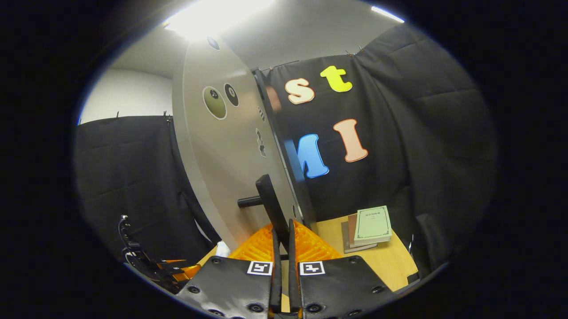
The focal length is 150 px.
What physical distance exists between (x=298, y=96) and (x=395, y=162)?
0.82 m

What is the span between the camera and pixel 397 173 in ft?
2.38

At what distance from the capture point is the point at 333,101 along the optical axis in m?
0.82

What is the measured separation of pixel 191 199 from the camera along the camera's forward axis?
831 millimetres

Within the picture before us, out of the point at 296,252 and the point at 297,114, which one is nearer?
the point at 296,252

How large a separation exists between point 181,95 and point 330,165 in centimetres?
85.6

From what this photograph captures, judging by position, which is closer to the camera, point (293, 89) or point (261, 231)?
point (261, 231)

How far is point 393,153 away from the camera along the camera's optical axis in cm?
72.2

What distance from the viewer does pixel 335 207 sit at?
87.5 cm

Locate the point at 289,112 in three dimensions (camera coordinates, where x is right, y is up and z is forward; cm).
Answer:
(3.3, 36.6, 85.4)

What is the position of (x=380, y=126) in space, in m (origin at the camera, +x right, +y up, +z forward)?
(0.630, 0.267, 0.741)

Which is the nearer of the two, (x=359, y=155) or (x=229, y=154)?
(x=229, y=154)

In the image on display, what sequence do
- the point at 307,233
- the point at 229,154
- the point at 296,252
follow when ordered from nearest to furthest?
the point at 296,252 → the point at 307,233 → the point at 229,154

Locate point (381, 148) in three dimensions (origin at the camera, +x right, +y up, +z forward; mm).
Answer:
(630, 105, 756)

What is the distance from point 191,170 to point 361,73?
1191 millimetres

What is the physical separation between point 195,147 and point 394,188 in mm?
1086

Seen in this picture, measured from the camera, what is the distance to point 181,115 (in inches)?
3.58

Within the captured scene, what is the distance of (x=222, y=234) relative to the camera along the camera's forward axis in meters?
0.10

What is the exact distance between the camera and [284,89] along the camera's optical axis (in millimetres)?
850

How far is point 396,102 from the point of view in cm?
60.5

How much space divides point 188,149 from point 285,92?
0.93 m

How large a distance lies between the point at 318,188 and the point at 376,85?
0.94 m

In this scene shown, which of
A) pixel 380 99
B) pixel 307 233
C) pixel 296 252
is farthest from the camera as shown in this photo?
pixel 380 99
